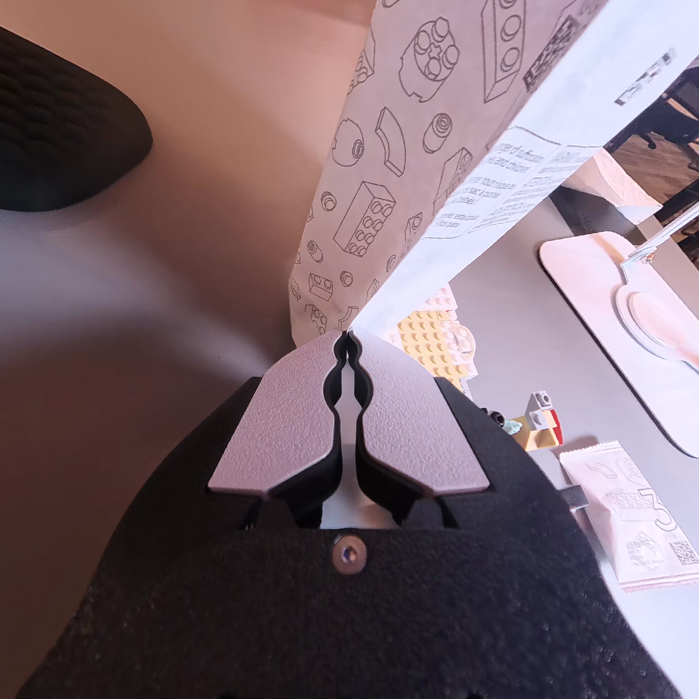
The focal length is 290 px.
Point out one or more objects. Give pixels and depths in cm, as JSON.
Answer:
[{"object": "white board", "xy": [624, 321], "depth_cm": 27.7}, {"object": "small brick model", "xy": [537, 427], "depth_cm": 13.6}, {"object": "white paper bag", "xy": [378, 189], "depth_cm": 9.7}]

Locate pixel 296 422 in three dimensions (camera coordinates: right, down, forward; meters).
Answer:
(-0.014, 0.020, 0.079)

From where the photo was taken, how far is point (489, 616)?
0.141ft

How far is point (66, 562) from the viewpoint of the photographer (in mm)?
116

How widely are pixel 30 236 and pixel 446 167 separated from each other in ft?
0.74

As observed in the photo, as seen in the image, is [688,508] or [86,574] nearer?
[86,574]

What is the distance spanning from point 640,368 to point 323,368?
0.31m

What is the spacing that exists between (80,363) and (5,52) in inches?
8.86

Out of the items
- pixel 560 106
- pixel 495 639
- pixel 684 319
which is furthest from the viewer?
pixel 684 319

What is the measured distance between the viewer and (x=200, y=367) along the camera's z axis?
16.2cm

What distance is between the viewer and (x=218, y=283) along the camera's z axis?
7.33 inches

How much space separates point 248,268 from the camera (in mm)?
197

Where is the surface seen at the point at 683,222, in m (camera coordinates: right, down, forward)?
(0.309, -0.118, 0.271)

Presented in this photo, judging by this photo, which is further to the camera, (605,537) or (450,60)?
(605,537)

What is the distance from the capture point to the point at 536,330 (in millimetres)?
249

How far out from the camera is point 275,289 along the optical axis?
19.6cm

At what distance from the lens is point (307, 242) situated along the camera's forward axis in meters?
0.13

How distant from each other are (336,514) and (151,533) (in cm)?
11.1
